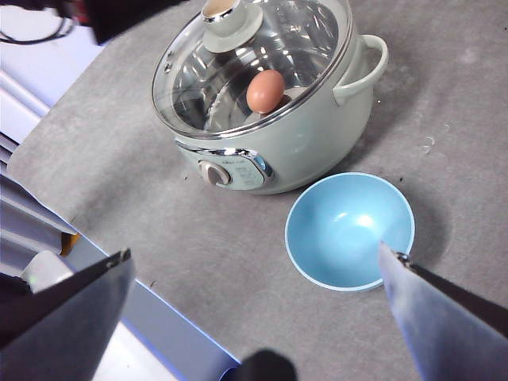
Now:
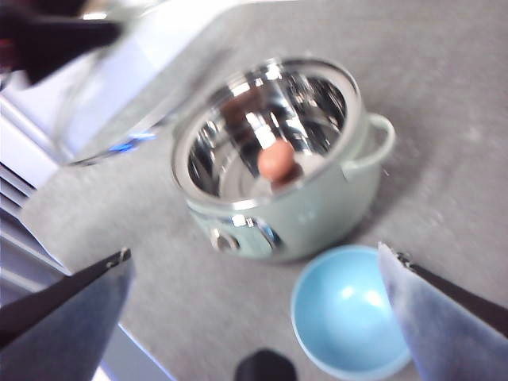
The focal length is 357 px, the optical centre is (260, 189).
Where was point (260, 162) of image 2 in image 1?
[249, 94]
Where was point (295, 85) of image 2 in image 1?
[283, 8]
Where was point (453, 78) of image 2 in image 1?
[448, 0]
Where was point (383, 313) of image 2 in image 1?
[375, 234]
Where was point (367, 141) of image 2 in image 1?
[359, 63]
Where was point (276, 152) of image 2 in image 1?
[265, 82]
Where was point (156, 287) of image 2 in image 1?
[152, 228]
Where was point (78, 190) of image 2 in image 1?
[65, 139]
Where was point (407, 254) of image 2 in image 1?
[399, 179]
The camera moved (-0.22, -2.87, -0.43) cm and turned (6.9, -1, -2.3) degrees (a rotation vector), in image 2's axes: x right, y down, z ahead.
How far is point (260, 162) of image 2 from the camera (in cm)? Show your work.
In image 1: (249, 94)
Lens distortion: small
Without the rotation = (249, 94) rotated by (-6.9, 1, 2.3) degrees = (258, 139)
Shift in y = 139 - 162 = -23 px
Pixels from centre = 139 - 189 = -50 px
Depth = (focal length · move down - pixels from centre · move ahead) / shift = (357 · (-2.87) - (-50) · (-0.43)) / (-23) = (-1024.59 - 21.5) / (-23) = -1046.09 / (-23) = 45.5 cm
